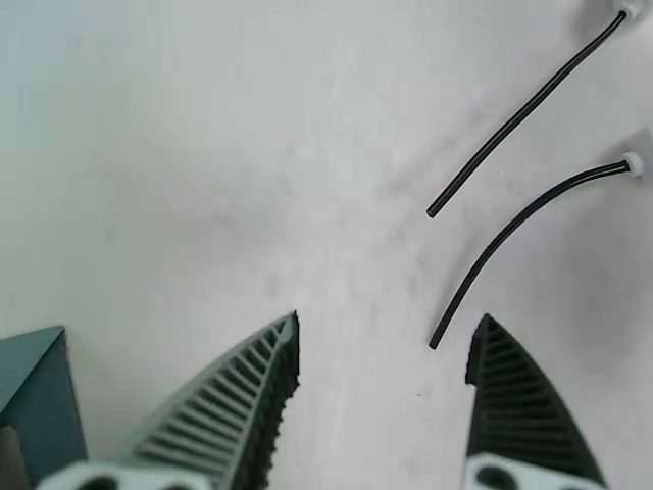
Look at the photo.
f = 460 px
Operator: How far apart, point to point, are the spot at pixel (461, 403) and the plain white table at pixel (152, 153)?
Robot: Around 19.2 centimeters, point to point.
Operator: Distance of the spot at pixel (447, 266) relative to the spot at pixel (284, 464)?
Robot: 12.4 centimeters
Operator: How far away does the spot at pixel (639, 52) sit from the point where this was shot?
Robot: 20.4 centimeters or so.
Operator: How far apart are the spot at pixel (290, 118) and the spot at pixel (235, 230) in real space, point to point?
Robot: Approximately 6.0 centimeters.
